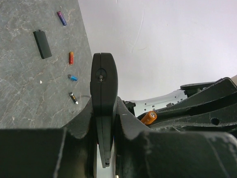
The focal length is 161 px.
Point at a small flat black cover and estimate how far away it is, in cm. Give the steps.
Pixel: (42, 44)
Endpoints: (38, 30), (47, 57)
Span in pixels = sqrt((47 - 38)^2 + (57 - 30)^2) = 28 px
Actual span: about 5.8 cm
Distance = focal length * actual span / span in pixels = 161 * 5.8 / 28 = 33.4 cm
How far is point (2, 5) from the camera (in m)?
0.25
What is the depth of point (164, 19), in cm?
72.5
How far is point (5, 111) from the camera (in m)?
0.22
